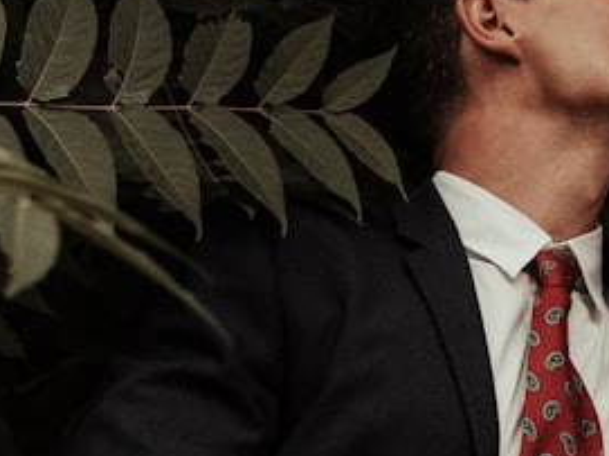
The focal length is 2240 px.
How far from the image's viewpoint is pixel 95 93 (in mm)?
2356

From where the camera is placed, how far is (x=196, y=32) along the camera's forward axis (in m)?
2.17

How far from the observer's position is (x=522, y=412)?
2148 millimetres

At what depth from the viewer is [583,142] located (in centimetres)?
237

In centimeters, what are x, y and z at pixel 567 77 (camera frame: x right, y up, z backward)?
(28, 16, -236)

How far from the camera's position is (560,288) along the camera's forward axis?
2253 mm

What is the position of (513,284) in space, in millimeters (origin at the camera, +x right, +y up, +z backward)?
(210, -57, -2272)

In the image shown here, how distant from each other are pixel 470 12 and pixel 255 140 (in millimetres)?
488

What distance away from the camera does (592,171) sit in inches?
93.0

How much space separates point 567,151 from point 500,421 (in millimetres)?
367

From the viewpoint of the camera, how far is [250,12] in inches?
104

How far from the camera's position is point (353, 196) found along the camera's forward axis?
2.07m

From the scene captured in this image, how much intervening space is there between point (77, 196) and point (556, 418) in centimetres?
93

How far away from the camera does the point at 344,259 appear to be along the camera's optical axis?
2201 millimetres

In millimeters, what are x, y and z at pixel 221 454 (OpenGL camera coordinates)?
(-75, -207, -2079)
